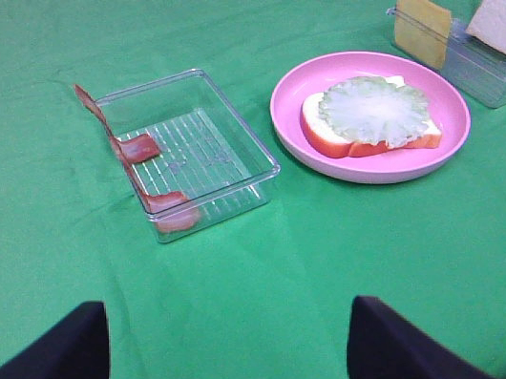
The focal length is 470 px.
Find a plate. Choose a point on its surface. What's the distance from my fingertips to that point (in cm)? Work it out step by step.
Where the fingertips would meet: at (226, 331), depth ≈ 12.1 cm
Plate: at (396, 166), depth ≈ 49.2 cm
Ahead = object depth − fingertip depth = 49.2 − 12.1 = 37.1 cm
Right of the fingertips ≈ 17.7 cm
Down from the fingertips ≈ -7.5 cm
Total distance = √(ahead² + right² + down²) = √(37.1² + 17.7² + (-7.5)²) = 41.8 cm
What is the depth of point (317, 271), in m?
0.42
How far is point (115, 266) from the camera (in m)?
0.43
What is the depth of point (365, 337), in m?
0.11
